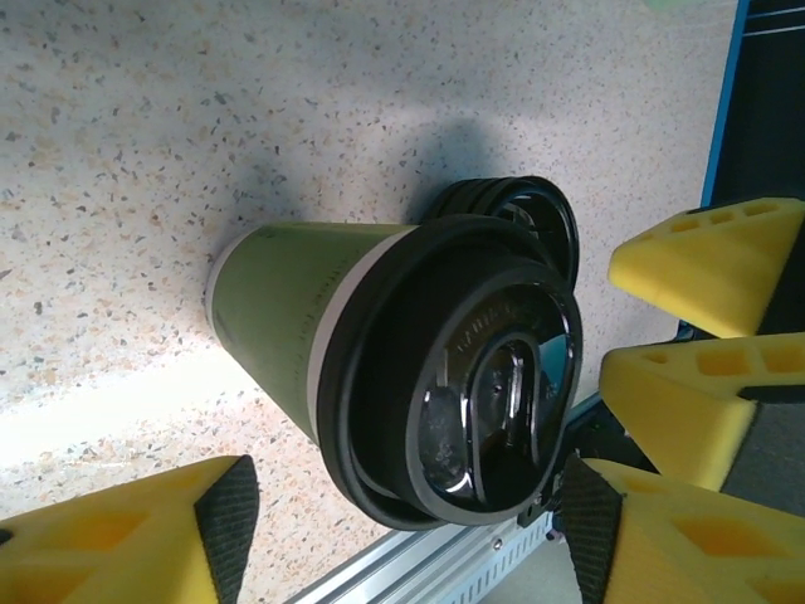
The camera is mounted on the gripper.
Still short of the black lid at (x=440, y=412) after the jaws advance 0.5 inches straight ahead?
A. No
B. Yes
B. Yes
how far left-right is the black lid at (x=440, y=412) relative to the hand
right: 0.3 inches
